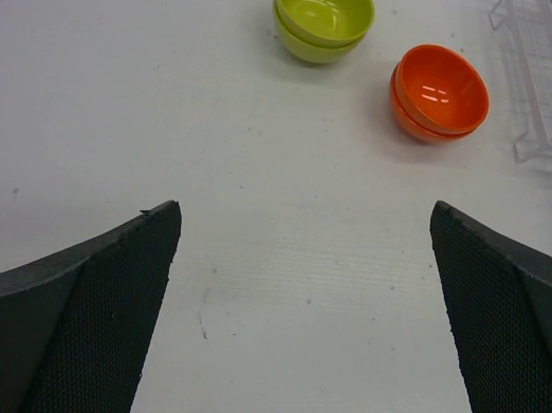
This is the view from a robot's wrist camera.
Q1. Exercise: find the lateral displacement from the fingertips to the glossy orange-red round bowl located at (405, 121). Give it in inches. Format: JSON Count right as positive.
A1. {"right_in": 4}

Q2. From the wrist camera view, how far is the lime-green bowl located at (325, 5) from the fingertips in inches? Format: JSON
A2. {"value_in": 16}

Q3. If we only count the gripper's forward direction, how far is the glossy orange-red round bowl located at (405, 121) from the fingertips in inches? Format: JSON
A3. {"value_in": 10}

